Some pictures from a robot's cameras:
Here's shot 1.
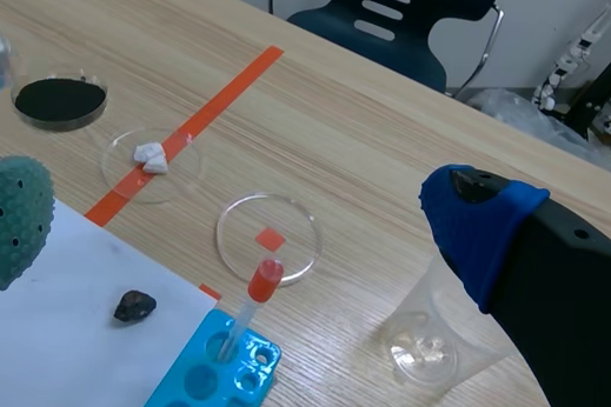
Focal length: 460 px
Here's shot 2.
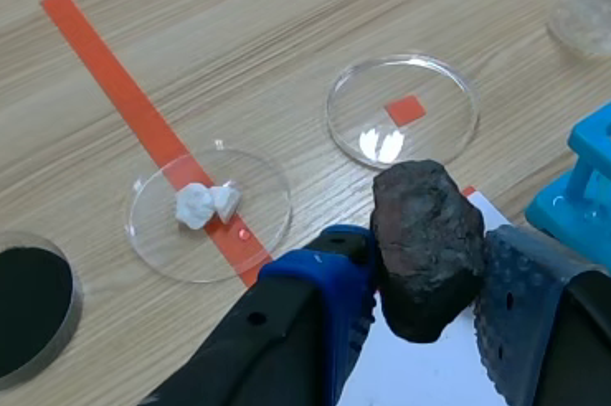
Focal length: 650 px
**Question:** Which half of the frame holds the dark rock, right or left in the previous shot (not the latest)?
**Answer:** left

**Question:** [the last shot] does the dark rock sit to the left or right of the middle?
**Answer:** right

